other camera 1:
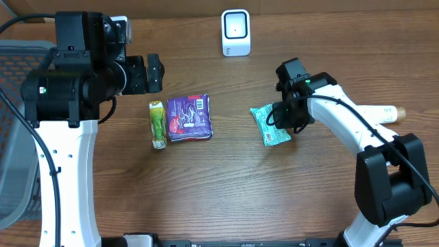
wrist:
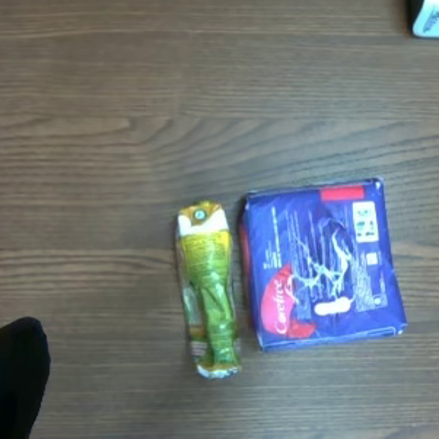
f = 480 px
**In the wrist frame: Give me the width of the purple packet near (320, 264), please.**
4.8 in.

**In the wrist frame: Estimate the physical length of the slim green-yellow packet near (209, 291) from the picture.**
5.4 in.

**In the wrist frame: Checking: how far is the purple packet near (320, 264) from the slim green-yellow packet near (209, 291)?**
3.5 in.

